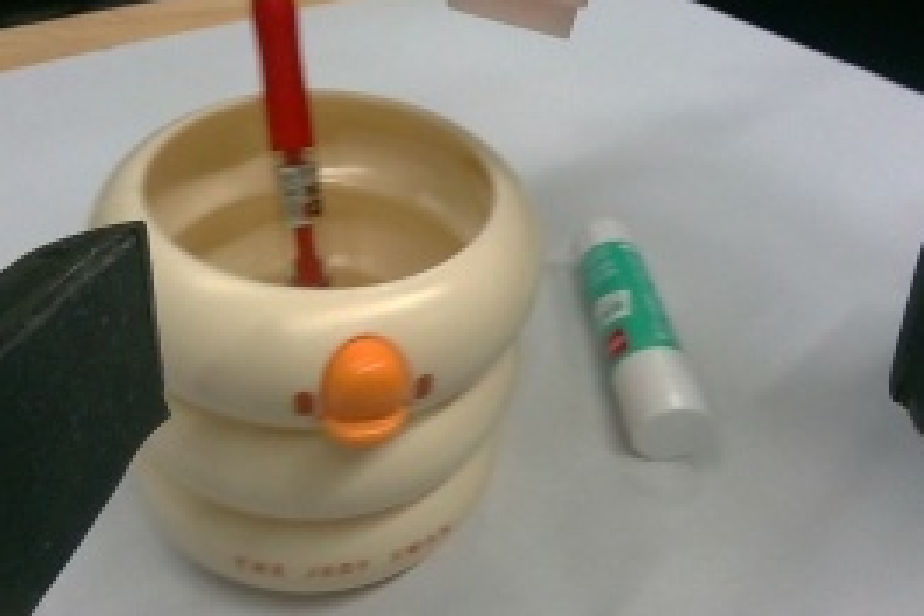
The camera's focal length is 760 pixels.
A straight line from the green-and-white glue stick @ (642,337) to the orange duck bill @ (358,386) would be 138 mm long.
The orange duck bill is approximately 17 mm in width.
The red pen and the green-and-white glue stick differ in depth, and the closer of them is the red pen.
